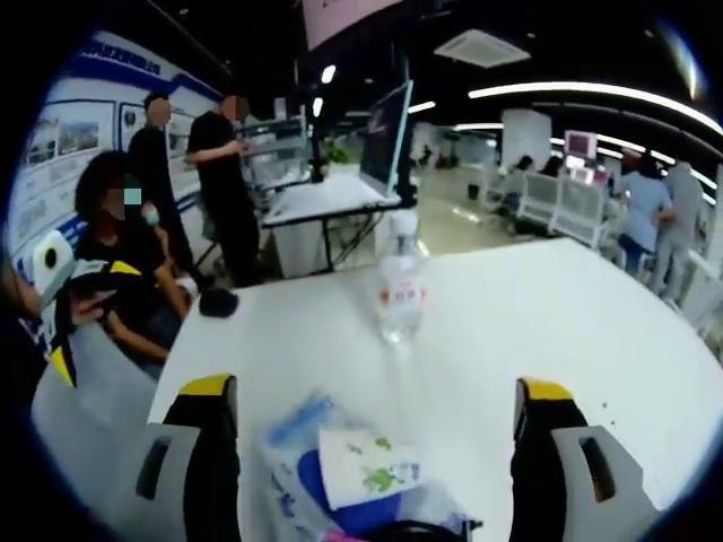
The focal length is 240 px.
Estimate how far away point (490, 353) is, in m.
0.295
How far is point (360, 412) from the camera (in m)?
0.236
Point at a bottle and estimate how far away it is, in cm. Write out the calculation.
Pixel: (402, 293)
Endpoints: (380, 277), (420, 277)
Size in pixels = 420 − 380 = 40 px
True size ≈ 4.8 cm
Distance from the camera = focal length × true size / size in pixels = 240 × 4.8 / 40 = 28.8 cm
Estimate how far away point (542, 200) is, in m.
1.924
